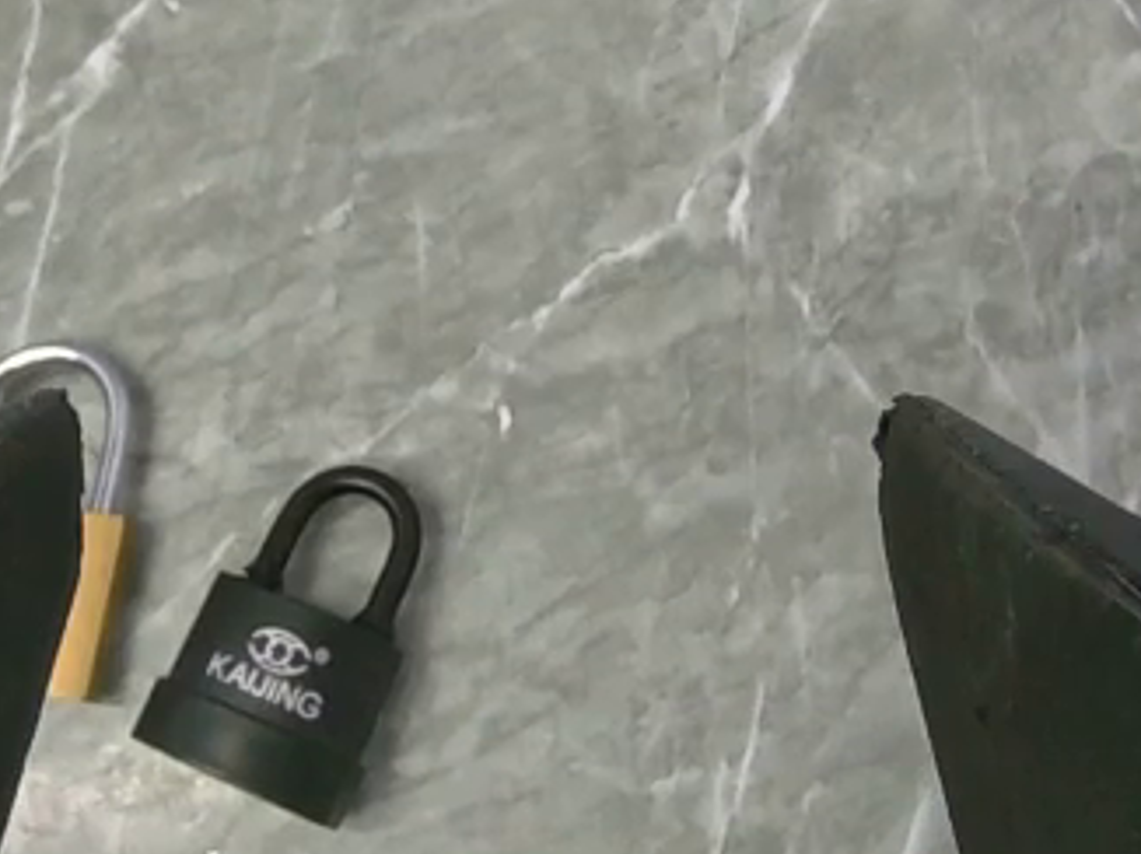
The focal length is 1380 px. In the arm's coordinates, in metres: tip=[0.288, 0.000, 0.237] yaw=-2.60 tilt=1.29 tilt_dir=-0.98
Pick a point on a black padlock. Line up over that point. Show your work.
Black padlock: at (271, 698)
Going straight down, the gripper lands at: (657, 674)
Gap right in the picture: about -0.095 m
Gap up in the picture: about -0.008 m
Picture right, in the arm's axes = (cos(yaw), sin(yaw)) = (cos(-2.60), sin(-2.60)) = (-0.857, -0.516)
Picture up, in the arm's axes = (-sin(yaw), cos(yaw)) = (0.516, -0.857)
Move = gap right * picture right + gap up * picture up = -0.095 * (-0.857, -0.516) + (-0.008) * (0.516, -0.857) = (0.077, 0.056) m
Goal = tip + move = (0.288, 0.000) + (0.077, 0.056) = (0.365, 0.056) m
Distance to move = sqrt(0.077^2 + 0.056^2) = 0.095 m
Already lined up (within 0.02 m)? 0.095 >= 0.02, so no
